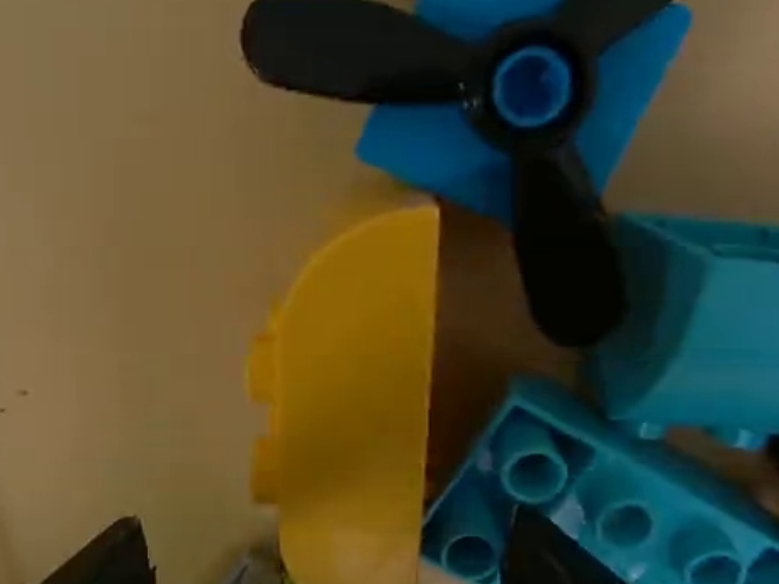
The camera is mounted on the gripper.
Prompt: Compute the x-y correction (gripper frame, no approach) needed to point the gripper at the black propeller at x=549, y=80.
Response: 2.6 centimetres to the right; 6.2 centimetres up

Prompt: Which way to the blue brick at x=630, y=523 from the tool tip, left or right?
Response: right

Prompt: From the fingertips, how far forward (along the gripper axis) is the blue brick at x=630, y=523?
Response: 0.7 centimetres

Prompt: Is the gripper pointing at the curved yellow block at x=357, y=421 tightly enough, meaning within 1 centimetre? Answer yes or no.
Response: no

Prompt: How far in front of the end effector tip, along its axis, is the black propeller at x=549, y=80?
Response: 1.1 centimetres

